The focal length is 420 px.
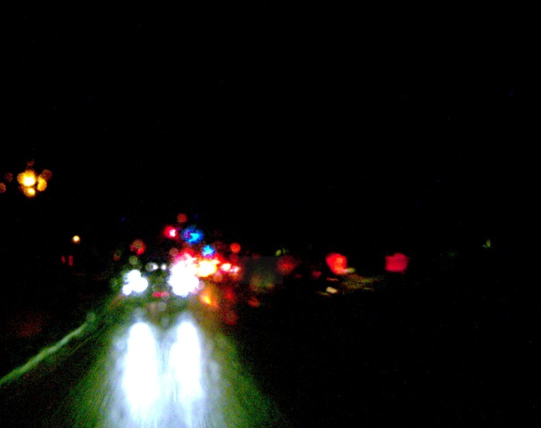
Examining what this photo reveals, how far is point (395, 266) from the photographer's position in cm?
1326

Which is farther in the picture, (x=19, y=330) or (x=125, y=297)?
(x=125, y=297)

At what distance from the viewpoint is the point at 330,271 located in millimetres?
13704

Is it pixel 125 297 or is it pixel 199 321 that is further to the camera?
pixel 125 297

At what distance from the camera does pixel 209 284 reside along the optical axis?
2614cm

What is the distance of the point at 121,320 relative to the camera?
10.8 m

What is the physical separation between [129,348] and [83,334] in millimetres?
1802

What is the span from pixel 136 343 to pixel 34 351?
2104 mm

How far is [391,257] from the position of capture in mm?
13051

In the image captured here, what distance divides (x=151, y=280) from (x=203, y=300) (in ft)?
13.3

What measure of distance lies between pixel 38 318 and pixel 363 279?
9409 millimetres

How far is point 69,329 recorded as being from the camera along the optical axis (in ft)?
27.9

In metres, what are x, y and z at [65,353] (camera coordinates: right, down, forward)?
(-3.62, 2.50, 6.74)

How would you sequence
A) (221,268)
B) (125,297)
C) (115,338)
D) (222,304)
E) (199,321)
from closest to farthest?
(115,338) → (199,321) → (222,304) → (125,297) → (221,268)

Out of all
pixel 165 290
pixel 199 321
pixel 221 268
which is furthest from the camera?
pixel 221 268

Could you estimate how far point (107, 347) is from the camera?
24.4 feet

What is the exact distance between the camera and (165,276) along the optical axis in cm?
1426

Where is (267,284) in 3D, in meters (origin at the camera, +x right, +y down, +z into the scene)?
(-0.14, 4.27, 25.86)

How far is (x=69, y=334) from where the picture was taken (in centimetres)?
792

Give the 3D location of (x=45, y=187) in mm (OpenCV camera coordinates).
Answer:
(-11227, -1518, 19554)

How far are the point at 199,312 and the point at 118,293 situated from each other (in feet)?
23.5

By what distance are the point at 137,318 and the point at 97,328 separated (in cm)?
170
